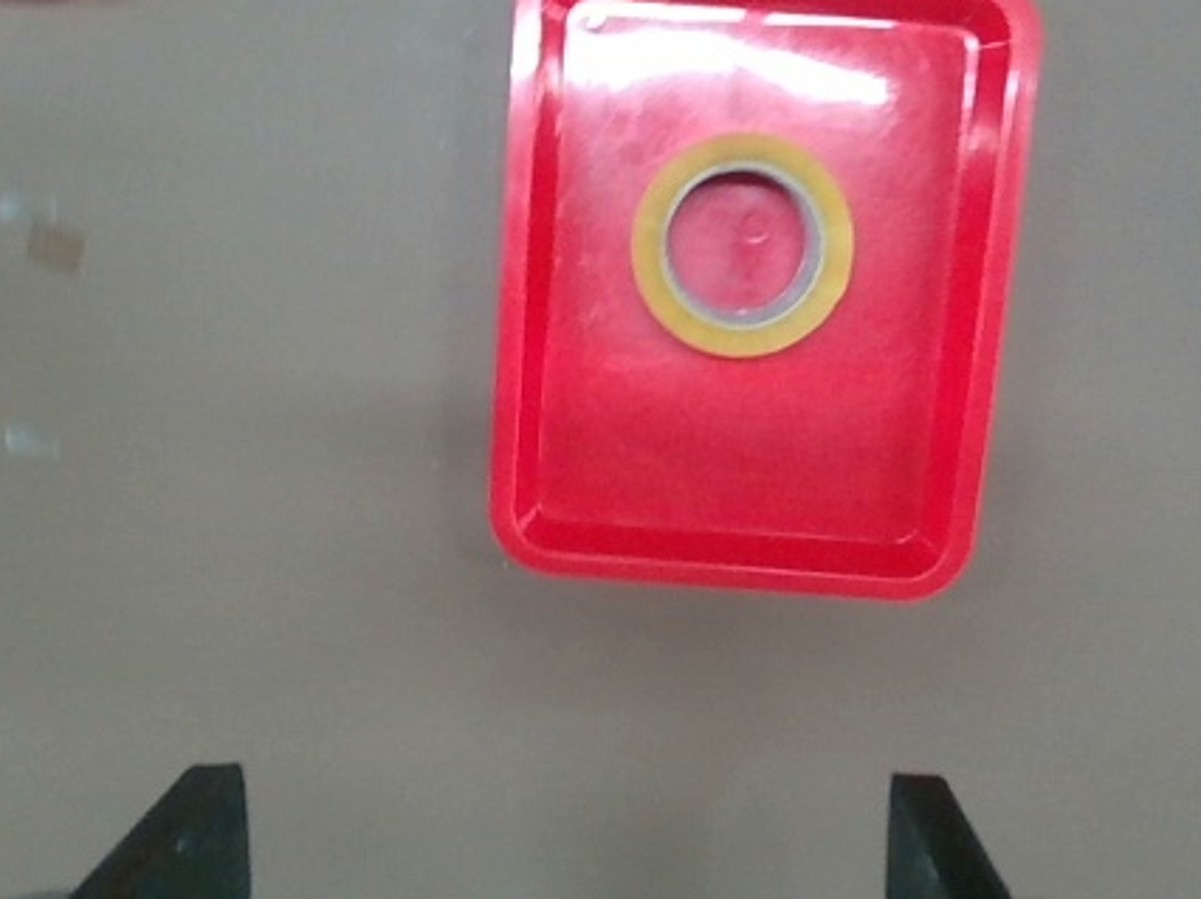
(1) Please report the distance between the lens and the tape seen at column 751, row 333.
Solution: Approx. 59.0 centimeters.
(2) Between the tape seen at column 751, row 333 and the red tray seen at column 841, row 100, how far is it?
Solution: Approx. 13.2 centimeters.
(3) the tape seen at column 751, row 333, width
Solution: Approx. 11.7 centimeters.
